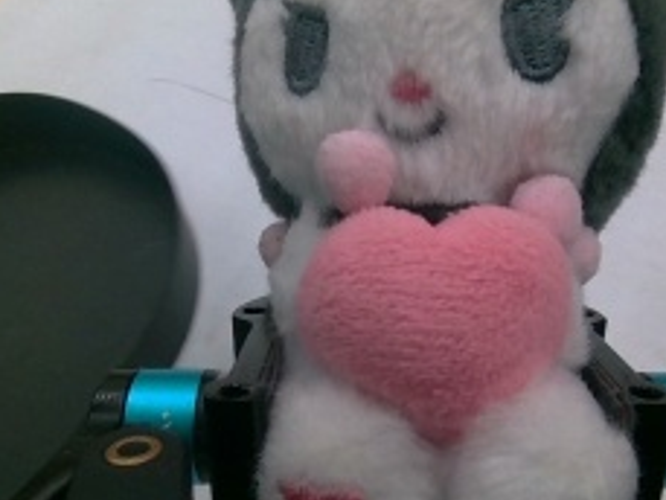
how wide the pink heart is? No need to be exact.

About 2 centimeters.

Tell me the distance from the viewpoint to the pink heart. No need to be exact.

About 5 centimeters.

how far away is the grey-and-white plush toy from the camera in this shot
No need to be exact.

About 5 centimeters.

